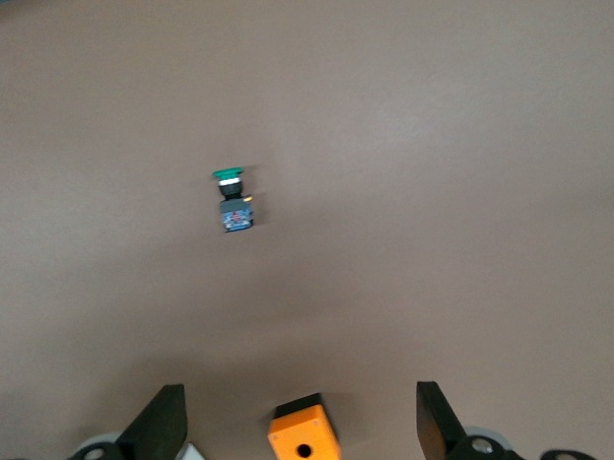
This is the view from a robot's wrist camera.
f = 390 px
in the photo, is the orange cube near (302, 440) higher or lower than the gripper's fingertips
lower
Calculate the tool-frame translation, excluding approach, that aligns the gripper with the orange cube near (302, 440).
0.7 inches to the left, 9.2 inches down
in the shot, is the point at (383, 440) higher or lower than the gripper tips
lower
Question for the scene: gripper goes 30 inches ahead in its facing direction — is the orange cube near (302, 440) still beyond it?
no
